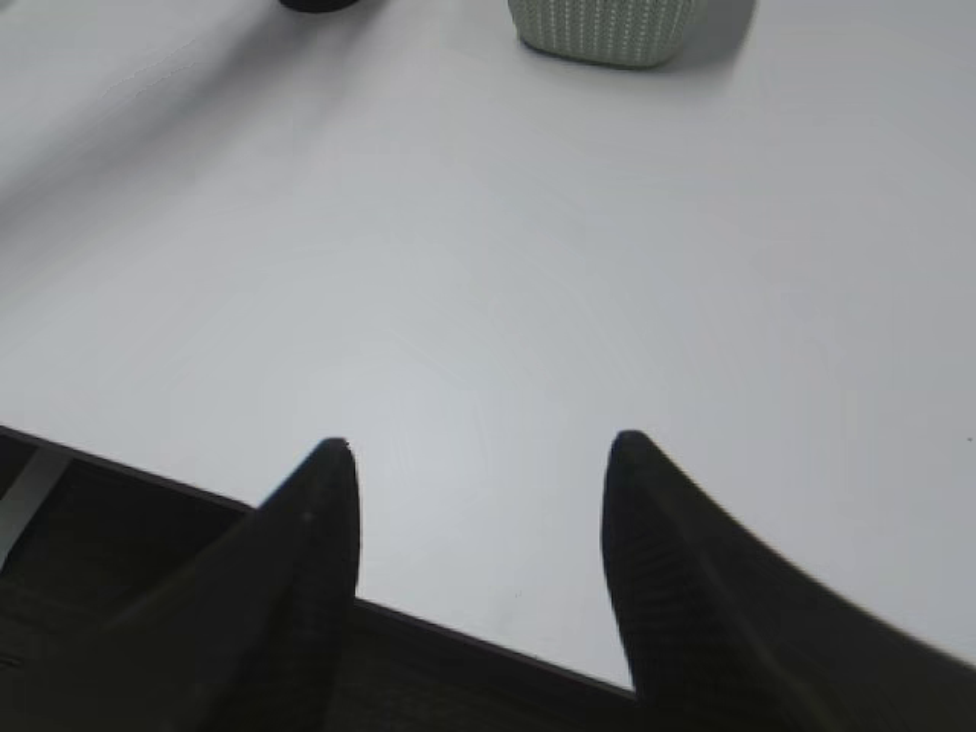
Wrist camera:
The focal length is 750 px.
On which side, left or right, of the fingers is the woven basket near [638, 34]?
Right

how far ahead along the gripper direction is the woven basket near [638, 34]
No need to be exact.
0.43 meters

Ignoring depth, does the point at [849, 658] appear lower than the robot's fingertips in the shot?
Yes

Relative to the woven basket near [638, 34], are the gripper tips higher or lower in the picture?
Lower

